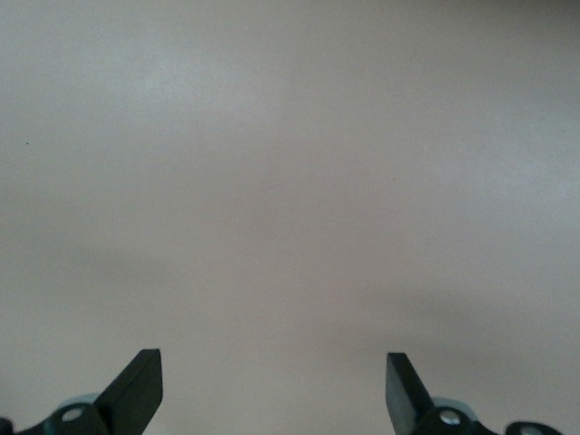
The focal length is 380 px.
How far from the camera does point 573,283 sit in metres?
0.520

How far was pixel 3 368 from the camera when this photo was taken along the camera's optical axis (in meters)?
0.602

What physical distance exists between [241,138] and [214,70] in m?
0.098

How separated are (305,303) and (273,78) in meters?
0.316

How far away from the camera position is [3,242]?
1.886ft

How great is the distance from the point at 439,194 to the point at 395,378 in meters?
0.433

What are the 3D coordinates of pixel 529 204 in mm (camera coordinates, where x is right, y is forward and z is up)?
(328, 512, 18)

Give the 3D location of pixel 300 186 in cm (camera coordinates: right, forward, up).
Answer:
(1.5, 53.3, 4.3)

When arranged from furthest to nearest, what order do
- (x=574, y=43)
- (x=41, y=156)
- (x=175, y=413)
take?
(x=175, y=413) → (x=41, y=156) → (x=574, y=43)

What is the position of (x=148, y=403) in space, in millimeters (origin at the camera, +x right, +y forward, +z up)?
(-51, 140, -68)

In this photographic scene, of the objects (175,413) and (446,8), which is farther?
(175,413)

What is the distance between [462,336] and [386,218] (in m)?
0.206

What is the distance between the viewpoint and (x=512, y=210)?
1.688 feet

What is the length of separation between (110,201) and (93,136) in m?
0.092

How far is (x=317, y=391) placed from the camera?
56.9 cm

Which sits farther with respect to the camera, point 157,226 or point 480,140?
point 157,226

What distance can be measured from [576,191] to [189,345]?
59.0cm

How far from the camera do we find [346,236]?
53.7 cm

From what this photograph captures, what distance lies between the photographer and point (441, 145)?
51.1 cm

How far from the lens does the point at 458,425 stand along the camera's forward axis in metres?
0.098

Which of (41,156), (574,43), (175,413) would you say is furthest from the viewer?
(175,413)

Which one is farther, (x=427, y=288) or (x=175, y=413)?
(x=175, y=413)

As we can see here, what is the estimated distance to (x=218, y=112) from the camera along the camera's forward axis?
528 mm
